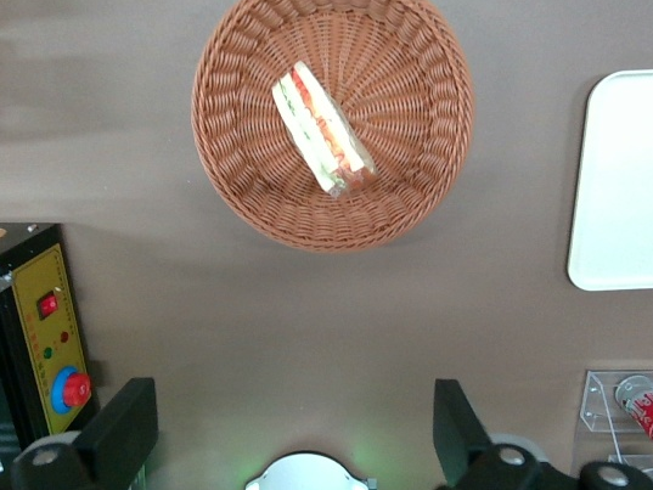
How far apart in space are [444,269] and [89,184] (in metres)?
0.456

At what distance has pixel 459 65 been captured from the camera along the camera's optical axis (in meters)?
0.467

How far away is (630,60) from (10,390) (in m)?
0.777

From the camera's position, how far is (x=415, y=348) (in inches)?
25.41

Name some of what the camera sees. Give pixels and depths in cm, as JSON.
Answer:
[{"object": "reddish-brown wicker basket", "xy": [234, 181], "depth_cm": 53.3}, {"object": "sandwich", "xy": [322, 129], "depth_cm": 45.5}, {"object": "black appliance", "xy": [44, 327], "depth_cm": 56.3}]

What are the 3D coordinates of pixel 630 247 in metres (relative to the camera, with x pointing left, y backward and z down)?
(-0.380, -0.580, 0.003)

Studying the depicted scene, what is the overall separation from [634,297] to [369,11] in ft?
1.609

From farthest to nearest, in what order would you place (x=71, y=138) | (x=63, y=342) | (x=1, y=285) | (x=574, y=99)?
(x=63, y=342)
(x=71, y=138)
(x=574, y=99)
(x=1, y=285)

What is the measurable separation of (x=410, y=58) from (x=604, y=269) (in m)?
0.362

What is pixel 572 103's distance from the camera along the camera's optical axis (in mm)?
527

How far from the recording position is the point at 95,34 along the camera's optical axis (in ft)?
1.704

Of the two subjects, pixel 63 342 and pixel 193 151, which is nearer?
pixel 193 151

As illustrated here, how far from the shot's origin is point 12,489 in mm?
99

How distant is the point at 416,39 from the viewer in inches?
19.12

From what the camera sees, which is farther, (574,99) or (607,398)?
(607,398)

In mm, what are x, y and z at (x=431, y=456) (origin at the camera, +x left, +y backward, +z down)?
(-157, -710, 318)

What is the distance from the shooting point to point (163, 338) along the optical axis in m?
0.653

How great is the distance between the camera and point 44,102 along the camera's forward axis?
54.8cm
